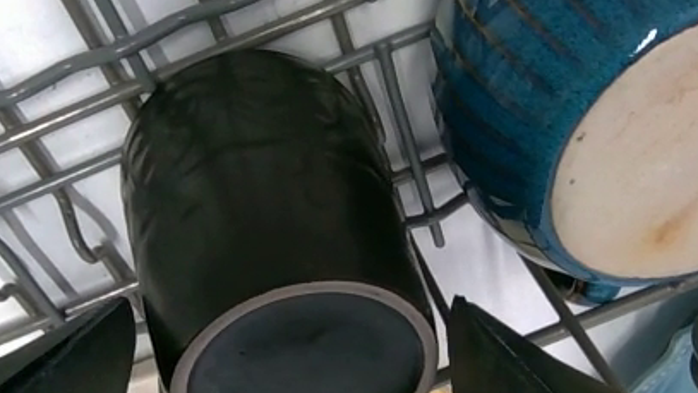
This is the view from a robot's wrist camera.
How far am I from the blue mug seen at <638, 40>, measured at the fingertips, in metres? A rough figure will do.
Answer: approx 0.09 metres
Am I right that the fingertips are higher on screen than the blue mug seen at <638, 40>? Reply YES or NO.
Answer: NO
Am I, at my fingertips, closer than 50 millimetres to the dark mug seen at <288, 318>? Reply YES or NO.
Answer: YES
